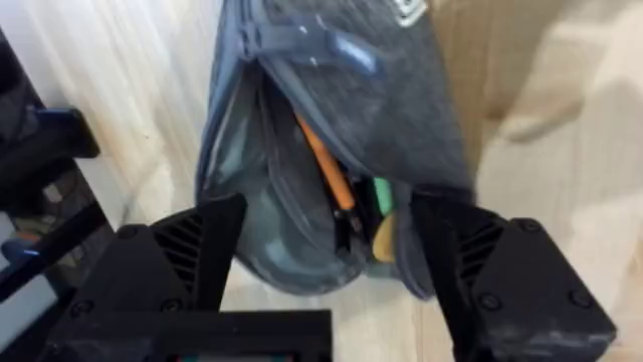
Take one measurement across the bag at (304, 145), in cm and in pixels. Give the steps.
Physical span ≈ 13.1 cm
Opposite edges: (202, 142), (462, 151)
Span in the image = √((462 − 202)² + (151 − 142)²) = 260 px
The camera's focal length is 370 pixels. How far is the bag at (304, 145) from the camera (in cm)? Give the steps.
Depth = focal length × physical span / span in the image = 370 × 13.1 / 260 = 18.6 cm
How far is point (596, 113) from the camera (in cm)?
19.4
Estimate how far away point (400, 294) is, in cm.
31.1
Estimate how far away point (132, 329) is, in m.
0.097
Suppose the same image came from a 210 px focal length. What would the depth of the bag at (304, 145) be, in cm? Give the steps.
Depth = focal length × physical span / span in the image = 210 × 13.1 / 260 = 10.6 cm
